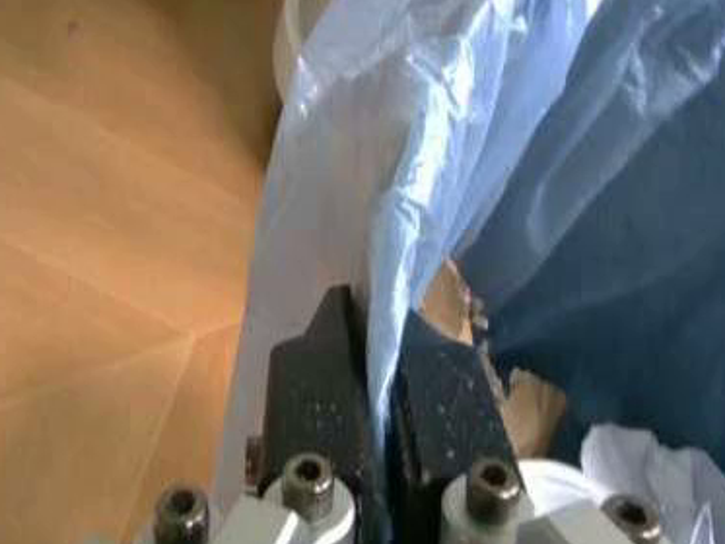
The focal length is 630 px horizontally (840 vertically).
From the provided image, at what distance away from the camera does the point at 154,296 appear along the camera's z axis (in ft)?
1.68

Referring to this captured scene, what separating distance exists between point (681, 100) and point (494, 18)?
0.10 metres

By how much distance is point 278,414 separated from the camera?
0.329 ft

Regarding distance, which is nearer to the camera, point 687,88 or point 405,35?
point 405,35

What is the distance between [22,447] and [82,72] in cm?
31.3

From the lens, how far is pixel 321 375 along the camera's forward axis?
107 millimetres

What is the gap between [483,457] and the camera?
0.314 feet

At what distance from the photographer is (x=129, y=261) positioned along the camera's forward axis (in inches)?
20.46

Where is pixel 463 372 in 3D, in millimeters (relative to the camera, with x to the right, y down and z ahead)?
(17, 13, 112)

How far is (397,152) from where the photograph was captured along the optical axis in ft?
0.38

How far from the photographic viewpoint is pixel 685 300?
238 millimetres

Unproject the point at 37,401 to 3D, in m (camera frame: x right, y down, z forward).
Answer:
(-0.231, 0.069, 0.429)

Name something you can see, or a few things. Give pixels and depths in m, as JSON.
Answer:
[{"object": "blue bag", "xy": [607, 148], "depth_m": 0.205}]

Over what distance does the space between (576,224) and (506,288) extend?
1.21 inches

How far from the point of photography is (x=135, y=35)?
66.8 centimetres

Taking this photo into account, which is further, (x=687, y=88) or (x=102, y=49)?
(x=102, y=49)

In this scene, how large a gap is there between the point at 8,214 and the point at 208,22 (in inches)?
12.44

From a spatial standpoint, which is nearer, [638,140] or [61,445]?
[638,140]
